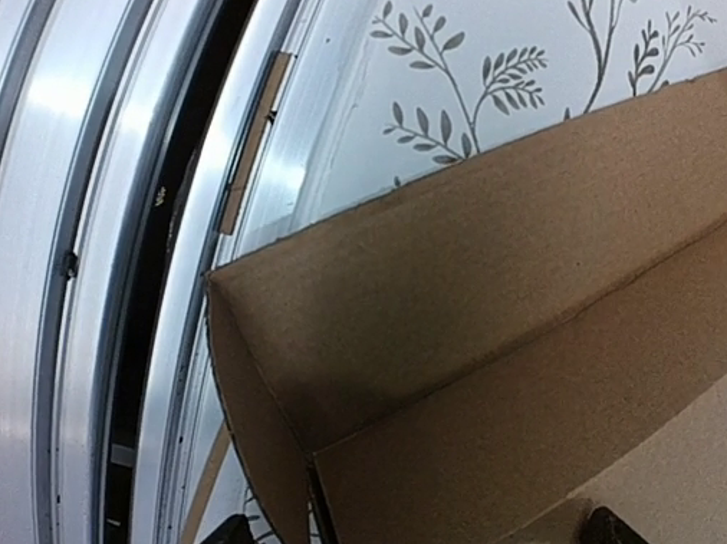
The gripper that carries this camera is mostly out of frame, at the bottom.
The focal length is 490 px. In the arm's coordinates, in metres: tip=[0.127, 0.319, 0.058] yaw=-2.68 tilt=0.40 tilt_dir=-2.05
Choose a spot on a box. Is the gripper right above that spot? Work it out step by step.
Box: at (609, 312)
Going straight down, the gripper lands at: (418, 541)
Offset right in the picture ≈ 0.075 m
Offset up in the picture ≈ 0.033 m
Picture right, in the arm's axes = (cos(yaw), sin(yaw)) = (cos(-2.68), sin(-2.68)) = (-0.895, -0.445)
Picture up, in the arm's axes = (-sin(yaw), cos(yaw)) = (0.445, -0.895)
Move = offset right * picture right + offset up * picture up = 0.075 * (-0.895, -0.445) + 0.033 * (0.445, -0.895) = (-0.052, -0.063) m
Target = tip + move = (0.127, 0.319) + (-0.052, -0.063) = (0.075, 0.256) m
Length of the move = sqrt((-0.052)^2 + (-0.063)^2) = 0.082 m
Lined up (within 0.02 m)? 0.082 >= 0.02, so no
